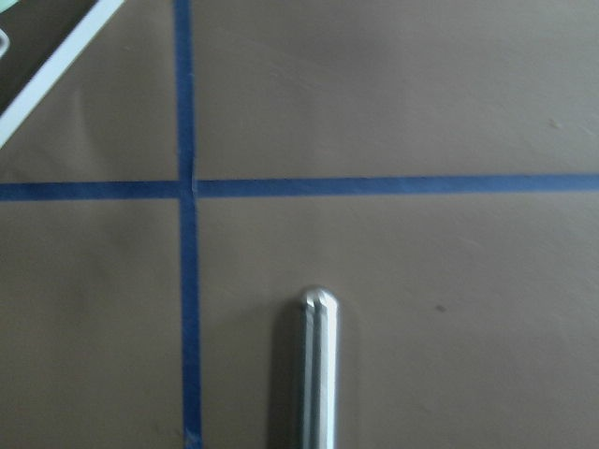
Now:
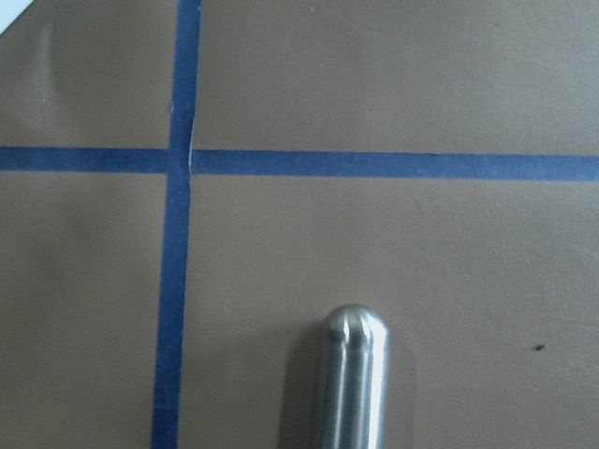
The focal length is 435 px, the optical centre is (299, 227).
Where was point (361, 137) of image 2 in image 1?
[316, 166]
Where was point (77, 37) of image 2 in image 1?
[102, 98]
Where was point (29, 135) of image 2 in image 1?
[73, 174]
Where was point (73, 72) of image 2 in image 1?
[102, 125]
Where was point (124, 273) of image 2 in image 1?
[152, 271]
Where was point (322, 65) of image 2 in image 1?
[286, 114]
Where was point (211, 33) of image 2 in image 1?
[203, 93]
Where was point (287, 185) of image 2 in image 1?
[265, 203]
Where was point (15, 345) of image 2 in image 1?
[77, 326]
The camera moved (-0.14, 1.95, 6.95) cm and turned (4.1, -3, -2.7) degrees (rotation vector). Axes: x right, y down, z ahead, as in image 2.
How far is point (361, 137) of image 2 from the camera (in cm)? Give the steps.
Match in image 1: (316, 166)
Lens distortion: small
Corrected for the turn = (316, 166) rotated by (-4.1, 3, 2.7) degrees = (341, 199)
Parallax in y = 199 − 137 = 62 px
Pixels from centre = 199 − 227 = -28 px
Depth = (focal length × move down − pixels from centre × move ahead) ÷ parallax = (435 × 1.95 − (-28) × 6.95) ÷ 62 = (848.25 − (-194.6)) ÷ 62 = 1042.85 ÷ 62 = 16.8 cm
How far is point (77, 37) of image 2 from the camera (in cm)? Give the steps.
Match in image 1: (102, 98)
Lens distortion: small
Corrected for the turn = (102, 98) rotated by (-4.1, 3, 2.7) degrees = (137, 125)
Parallax in y = 125 − 37 = 88 px
Pixels from centre = 125 − 227 = -102 px
Depth = (focal length × move down − pixels from centre × move ahead) ÷ parallax = (435 × 1.95 − (-102) × 6.95) ÷ 88 = (848.25 − (-708.9)) ÷ 88 = 1557.15 ÷ 88 = 17.7 cm
